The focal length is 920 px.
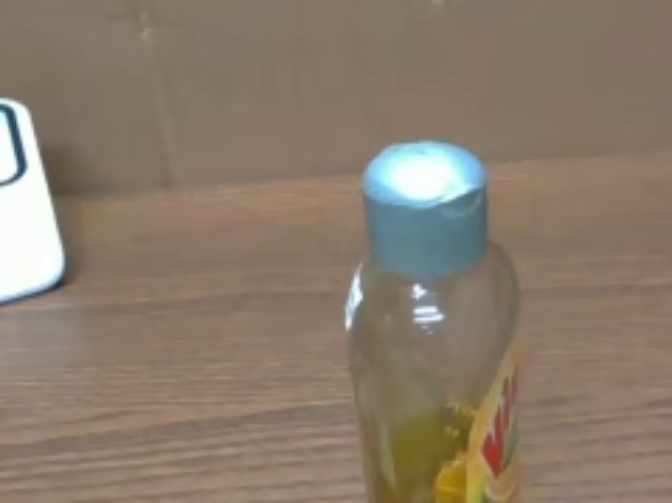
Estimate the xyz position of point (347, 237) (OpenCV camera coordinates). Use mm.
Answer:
(5, -9, 555)

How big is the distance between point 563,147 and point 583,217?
0.087 m

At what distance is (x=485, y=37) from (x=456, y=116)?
2.17 inches

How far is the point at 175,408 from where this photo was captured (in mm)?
423

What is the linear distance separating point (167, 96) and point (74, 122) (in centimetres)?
7.3

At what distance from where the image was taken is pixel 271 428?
1.323 ft

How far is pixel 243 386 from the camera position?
0.432 m

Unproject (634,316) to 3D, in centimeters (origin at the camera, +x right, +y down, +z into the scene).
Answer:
(14.0, 3.0, 45.6)

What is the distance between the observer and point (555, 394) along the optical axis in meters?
0.409

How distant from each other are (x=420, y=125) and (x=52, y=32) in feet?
0.848

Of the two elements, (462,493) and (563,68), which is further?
(563,68)

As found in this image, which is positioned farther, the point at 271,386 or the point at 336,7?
the point at 336,7

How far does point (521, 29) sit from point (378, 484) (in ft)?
1.288

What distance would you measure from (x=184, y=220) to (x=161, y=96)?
0.300 ft

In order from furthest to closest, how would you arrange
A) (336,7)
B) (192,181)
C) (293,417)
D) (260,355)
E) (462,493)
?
(192,181) > (336,7) > (260,355) > (293,417) > (462,493)

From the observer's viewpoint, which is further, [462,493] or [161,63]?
[161,63]

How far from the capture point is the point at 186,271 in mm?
539

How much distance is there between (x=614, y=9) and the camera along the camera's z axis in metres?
0.575

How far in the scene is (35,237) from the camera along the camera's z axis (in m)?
0.512

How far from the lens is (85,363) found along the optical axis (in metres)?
0.460

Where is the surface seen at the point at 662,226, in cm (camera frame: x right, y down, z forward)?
(17.9, -1.5, 52.8)

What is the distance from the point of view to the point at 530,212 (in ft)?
1.844

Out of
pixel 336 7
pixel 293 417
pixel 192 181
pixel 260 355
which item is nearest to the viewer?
pixel 293 417
